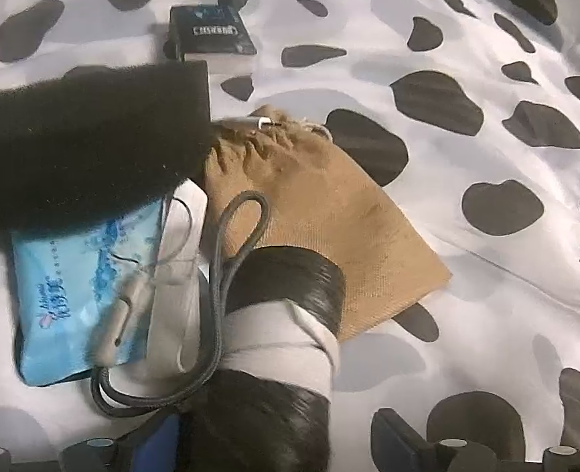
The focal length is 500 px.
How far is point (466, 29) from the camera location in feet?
1.317

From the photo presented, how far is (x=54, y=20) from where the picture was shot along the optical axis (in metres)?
0.326

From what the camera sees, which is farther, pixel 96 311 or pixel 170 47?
pixel 170 47

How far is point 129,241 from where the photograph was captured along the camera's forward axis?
192 millimetres

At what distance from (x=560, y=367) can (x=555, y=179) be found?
6.33 inches

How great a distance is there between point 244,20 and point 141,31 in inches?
3.21

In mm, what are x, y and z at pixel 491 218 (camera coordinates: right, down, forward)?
(109, -12, 256)

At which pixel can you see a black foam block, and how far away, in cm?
[74,138], 17.3 cm

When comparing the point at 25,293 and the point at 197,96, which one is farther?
the point at 197,96

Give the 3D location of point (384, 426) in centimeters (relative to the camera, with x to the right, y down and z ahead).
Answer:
(2.5, 5.0, 12.3)

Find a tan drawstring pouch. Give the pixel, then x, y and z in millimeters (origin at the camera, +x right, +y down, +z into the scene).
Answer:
(330, 218), at (18, -8, 228)

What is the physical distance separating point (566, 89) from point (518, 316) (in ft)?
1.072

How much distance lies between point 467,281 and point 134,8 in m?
0.314

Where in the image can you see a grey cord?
(215,287)

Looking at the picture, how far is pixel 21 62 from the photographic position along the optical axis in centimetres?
28.7

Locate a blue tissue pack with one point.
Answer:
(68, 299)

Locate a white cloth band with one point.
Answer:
(275, 353)

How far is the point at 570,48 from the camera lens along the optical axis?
0.466 m

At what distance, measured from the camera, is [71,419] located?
0.152m

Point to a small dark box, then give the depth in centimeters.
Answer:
[213,31], 31.5 centimeters

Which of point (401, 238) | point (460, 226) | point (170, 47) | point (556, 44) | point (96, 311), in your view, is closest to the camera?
point (96, 311)

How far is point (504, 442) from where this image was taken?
0.176m

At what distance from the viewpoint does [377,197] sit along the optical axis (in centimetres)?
24.3
